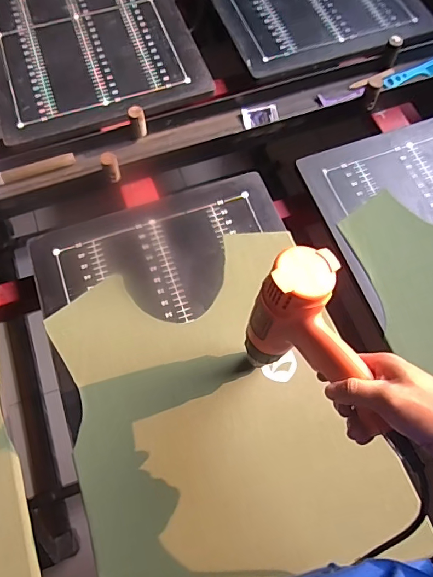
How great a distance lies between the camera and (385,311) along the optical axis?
2.097 feet

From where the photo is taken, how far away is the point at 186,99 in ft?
2.597

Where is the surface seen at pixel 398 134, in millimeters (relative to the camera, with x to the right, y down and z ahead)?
(310, -263, 765)

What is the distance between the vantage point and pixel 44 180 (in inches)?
27.89

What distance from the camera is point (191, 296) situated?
2.104 ft

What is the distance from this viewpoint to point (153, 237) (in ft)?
2.244

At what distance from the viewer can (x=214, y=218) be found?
0.691m

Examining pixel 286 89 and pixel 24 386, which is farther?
pixel 24 386

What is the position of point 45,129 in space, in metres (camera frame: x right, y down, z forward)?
(-0.308, -0.283, 0.764)

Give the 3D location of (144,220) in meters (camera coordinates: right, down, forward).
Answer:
(-0.118, -0.109, 0.697)

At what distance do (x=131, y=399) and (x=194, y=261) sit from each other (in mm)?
222

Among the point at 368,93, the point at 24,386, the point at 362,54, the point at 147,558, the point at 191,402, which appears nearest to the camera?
the point at 147,558

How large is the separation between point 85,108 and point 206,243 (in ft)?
1.216

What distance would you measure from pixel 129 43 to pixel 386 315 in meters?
0.691

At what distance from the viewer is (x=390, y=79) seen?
0.816 meters

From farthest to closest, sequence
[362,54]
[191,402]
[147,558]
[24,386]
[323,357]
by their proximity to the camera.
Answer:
[24,386]
[362,54]
[191,402]
[147,558]
[323,357]

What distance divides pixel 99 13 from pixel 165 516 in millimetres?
923

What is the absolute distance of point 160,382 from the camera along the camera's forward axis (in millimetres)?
592

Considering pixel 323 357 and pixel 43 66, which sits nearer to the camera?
pixel 323 357

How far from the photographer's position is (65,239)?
681mm

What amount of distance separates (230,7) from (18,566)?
1.007m

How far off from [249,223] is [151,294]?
0.634 ft

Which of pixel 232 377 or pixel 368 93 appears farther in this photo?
pixel 368 93
